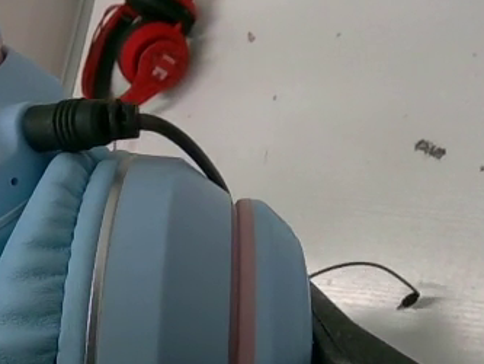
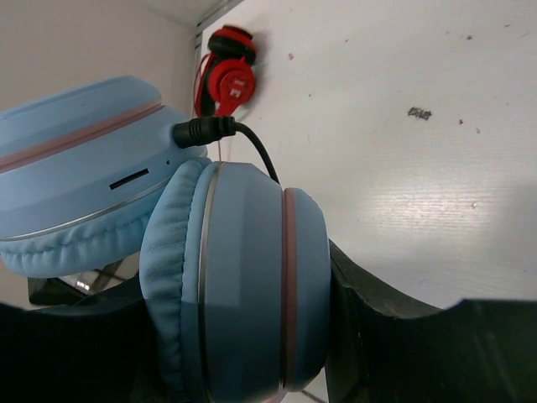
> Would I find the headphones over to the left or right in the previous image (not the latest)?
left
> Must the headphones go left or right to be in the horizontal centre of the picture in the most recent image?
right
